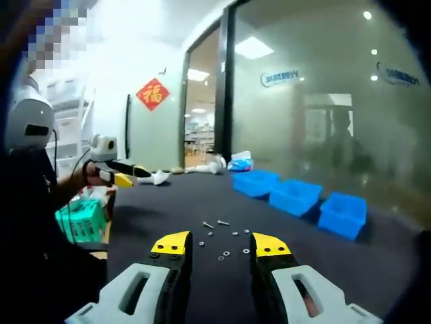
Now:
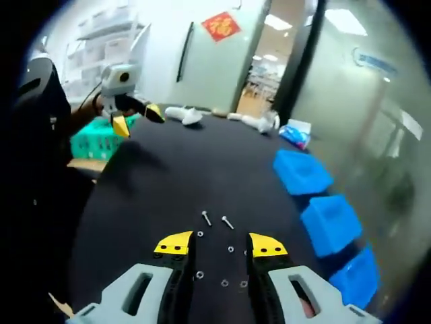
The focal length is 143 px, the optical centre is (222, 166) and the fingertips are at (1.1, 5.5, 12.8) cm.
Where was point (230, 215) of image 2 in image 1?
[222, 219]
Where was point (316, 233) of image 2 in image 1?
[287, 204]
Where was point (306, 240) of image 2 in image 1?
[283, 213]
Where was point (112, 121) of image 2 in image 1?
[112, 178]
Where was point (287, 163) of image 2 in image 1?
[244, 179]
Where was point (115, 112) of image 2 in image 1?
[113, 171]
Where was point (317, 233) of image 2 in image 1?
[288, 203]
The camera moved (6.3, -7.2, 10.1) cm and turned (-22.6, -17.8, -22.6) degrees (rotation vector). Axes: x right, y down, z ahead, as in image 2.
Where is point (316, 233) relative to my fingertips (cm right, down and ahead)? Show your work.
Same point in image 1: (287, 204)
Lens distortion: too large to triangulate
Depth ≈ 20.6 cm
Right of the camera ≈ 18.0 cm
Down from the camera ≈ 12.7 cm
Offset = (right, down, depth) - fingertips = (18.0, 12.7, 20.6) - (1.1, 5.5, 12.8) = (16.9, 7.2, 7.8) cm
If I closed now, would that point be between the fingertips? no
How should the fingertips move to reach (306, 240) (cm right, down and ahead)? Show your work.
Same point in image 1: (283, 213)
Lens distortion: too large to triangulate
Depth ≈ 21.6 cm
Right of the camera ≈ 16.5 cm
Down from the camera ≈ 14.5 cm
Offset = (right, down, depth) - fingertips = (16.5, 14.5, 21.6) - (1.1, 5.5, 12.8) = (15.4, 9.0, 8.8) cm
If I closed now, would that point be between the fingertips? no
